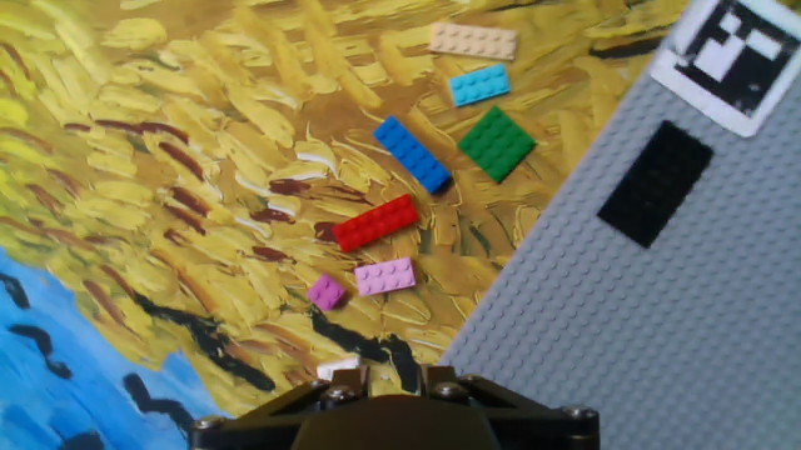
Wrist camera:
Q1. How wide is the black rectangle at (643, 201), for grasping purposes?
A1. about 3.3 centimeters

Q2. How much does the black rectangle at (643, 201) measure along its longest side?
A2. about 6.6 centimeters

